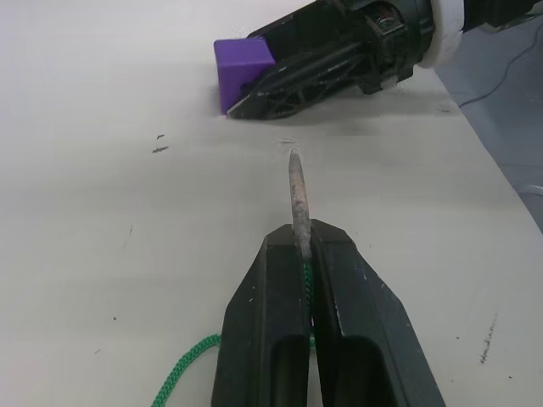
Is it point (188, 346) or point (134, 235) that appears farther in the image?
point (134, 235)

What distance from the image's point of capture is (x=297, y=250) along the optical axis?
79 mm

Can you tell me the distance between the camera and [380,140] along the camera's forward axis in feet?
0.566

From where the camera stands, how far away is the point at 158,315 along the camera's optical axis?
0.357 feet

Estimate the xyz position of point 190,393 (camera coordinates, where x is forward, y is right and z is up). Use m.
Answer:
(0.096, -0.023, -0.055)

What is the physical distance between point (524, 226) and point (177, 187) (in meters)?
0.149

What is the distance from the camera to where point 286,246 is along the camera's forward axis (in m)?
0.080

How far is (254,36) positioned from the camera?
18.8 cm

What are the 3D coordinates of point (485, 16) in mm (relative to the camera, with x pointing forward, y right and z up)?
(160, 104, 90)

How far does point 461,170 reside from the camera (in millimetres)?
161

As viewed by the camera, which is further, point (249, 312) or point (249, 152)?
point (249, 152)

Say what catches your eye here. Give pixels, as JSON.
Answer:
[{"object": "green cord", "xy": [177, 370]}]

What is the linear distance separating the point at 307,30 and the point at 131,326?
0.170 metres

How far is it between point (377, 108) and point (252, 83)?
74 millimetres

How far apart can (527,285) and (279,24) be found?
6.75 inches

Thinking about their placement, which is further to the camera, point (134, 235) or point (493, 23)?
point (493, 23)

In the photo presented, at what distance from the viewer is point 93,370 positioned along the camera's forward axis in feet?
0.321

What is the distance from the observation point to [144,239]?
5.05 inches
